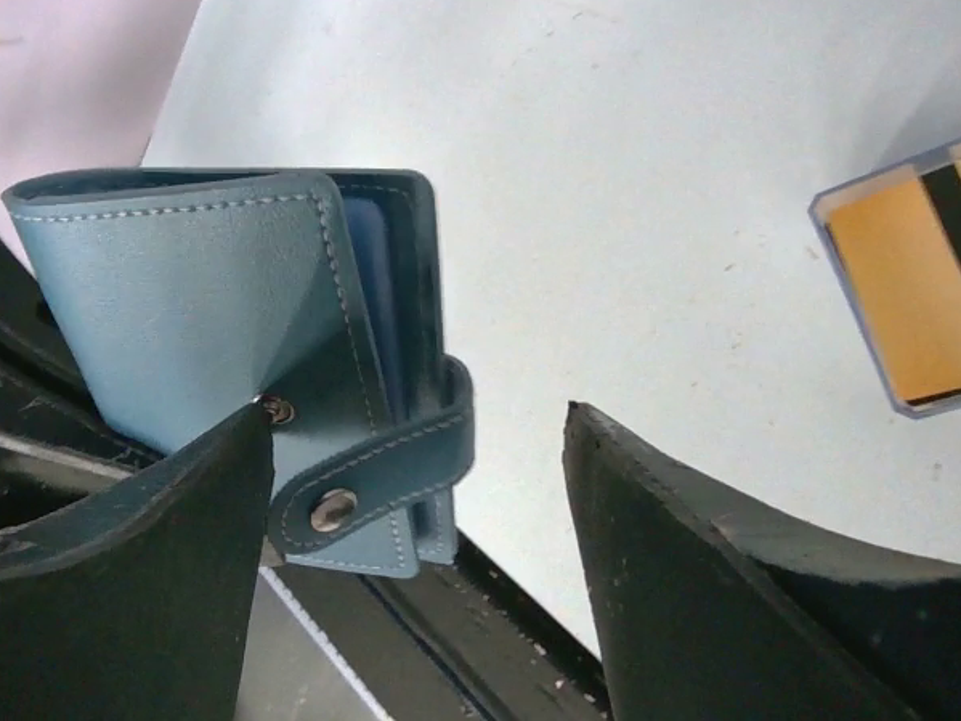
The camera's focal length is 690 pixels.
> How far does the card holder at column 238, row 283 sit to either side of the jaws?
3.3 cm left to line up with the card holder at column 238, row 283.
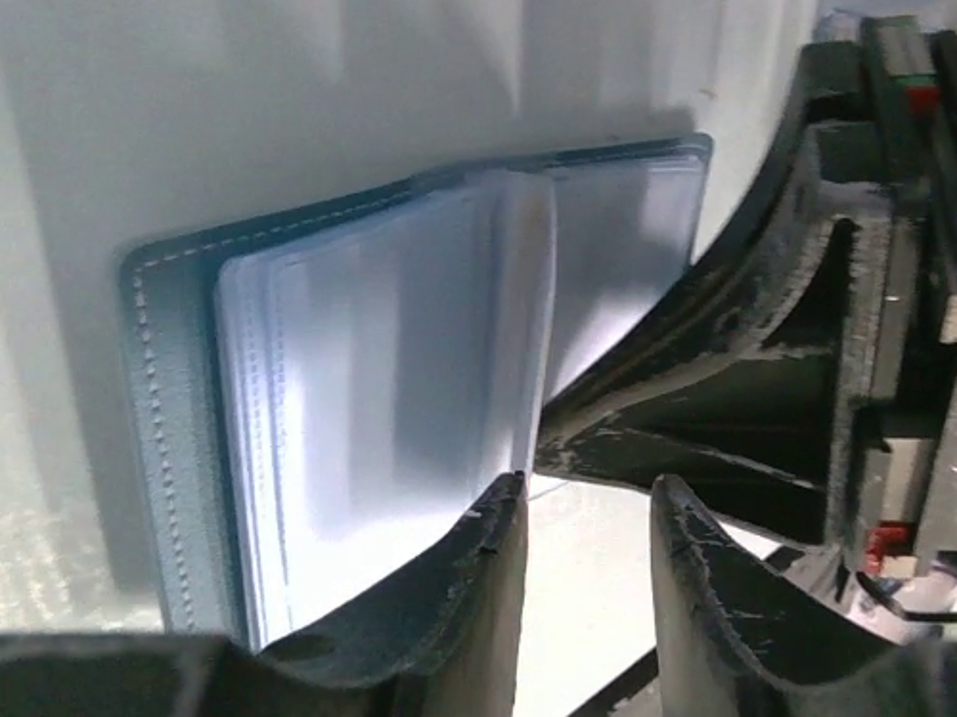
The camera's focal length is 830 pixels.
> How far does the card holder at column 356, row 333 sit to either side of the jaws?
4.7 cm left to line up with the card holder at column 356, row 333.
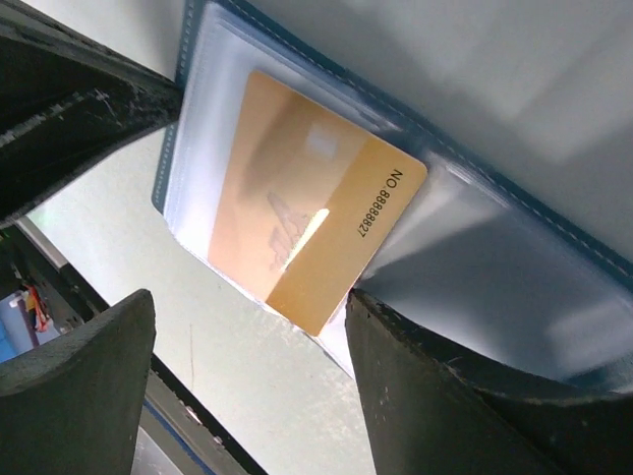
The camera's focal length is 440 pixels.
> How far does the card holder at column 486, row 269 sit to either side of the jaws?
6.2 cm right to line up with the card holder at column 486, row 269.
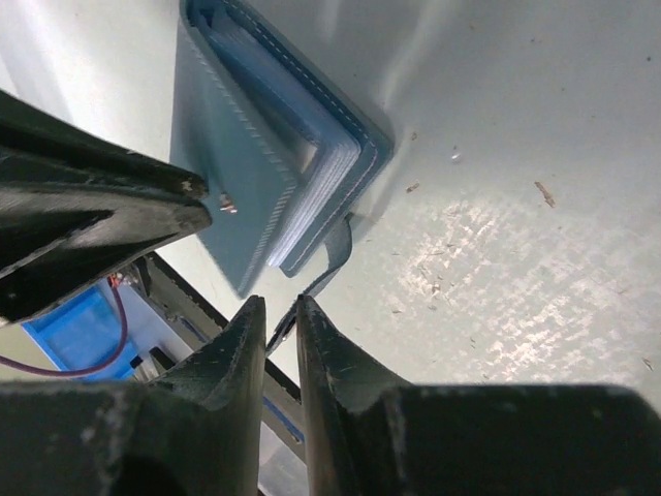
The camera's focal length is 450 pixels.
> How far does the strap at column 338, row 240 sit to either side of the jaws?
2.2 cm right to line up with the strap at column 338, row 240.
